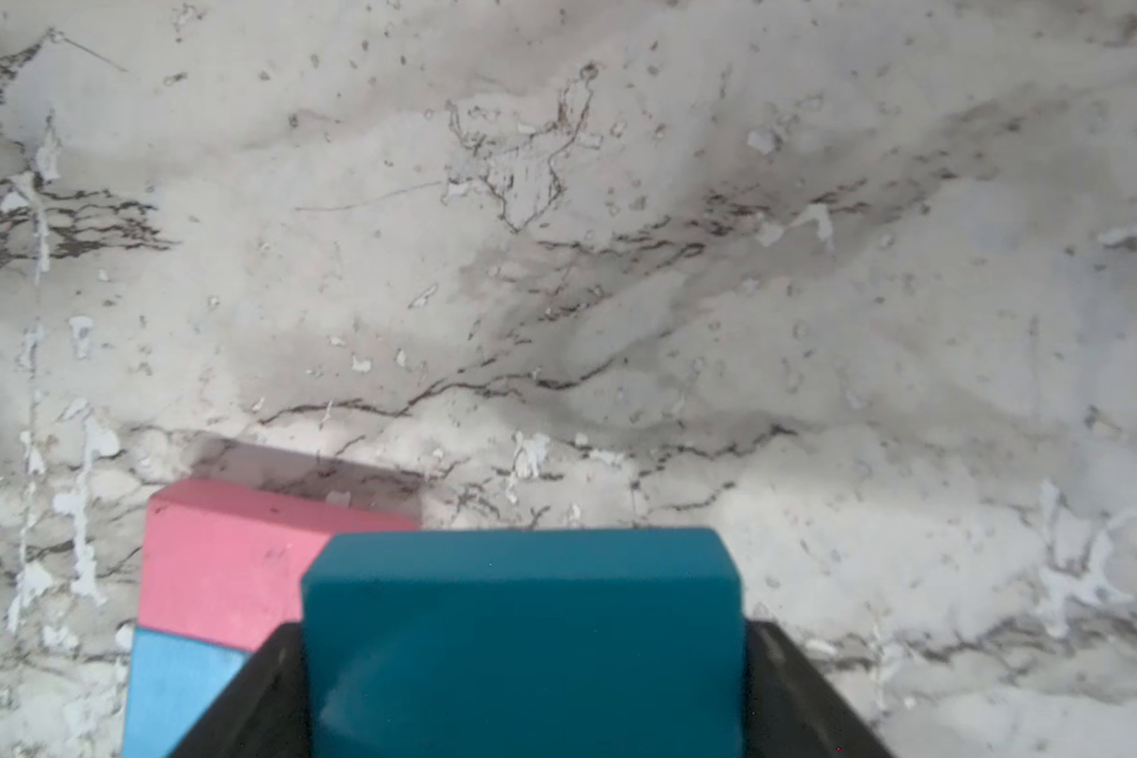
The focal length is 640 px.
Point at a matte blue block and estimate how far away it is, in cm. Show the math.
Location: (515, 658)
Opposite edges: (307, 659), (743, 659)
Apparent size = 743 − 307 = 436 px
Actual size ≈ 5.7 cm
Distance = focal length × actual size ÷ apparent size = 640 × 5.7 ÷ 436 = 8.4 cm
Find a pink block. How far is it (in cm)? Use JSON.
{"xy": [236, 544], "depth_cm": 14.1}
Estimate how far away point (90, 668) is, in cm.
16.4
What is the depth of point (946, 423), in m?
0.14
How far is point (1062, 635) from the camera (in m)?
0.14
